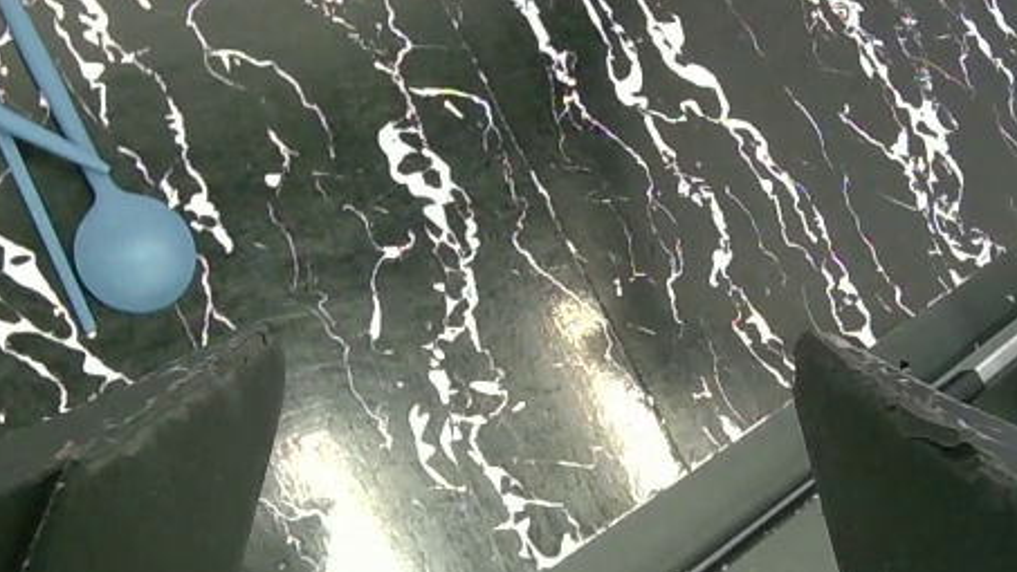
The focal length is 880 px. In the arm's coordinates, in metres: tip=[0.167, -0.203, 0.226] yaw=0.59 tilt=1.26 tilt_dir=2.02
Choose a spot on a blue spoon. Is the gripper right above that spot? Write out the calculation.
Blue spoon: at (135, 252)
Going straight down, the gripper lands at: (324, 469)
Offset right in the image ≈ -0.079 m
Offset up in the image ≈ 0.074 m
Image right, in the arm's axes = (cos(yaw), sin(yaw)) = (cos(0.59), sin(0.59)) = (0.831, 0.556)
Image up, in the arm's axes = (-sin(yaw), cos(yaw)) = (-0.556, 0.831)
Move = offset right × image right + offset up × image up = -0.079 × (0.831, 0.556) + 0.074 × (-0.556, 0.831) = (-0.107, 0.018) m
Target = tip + move = (0.167, -0.203) + (-0.107, 0.018) = (0.060, -0.185) m
Length of the move = √((-0.107)² + 0.018²) = 0.109 m
Lined up (within 0.02 m)? 0.109 ≥ 0.02, so no
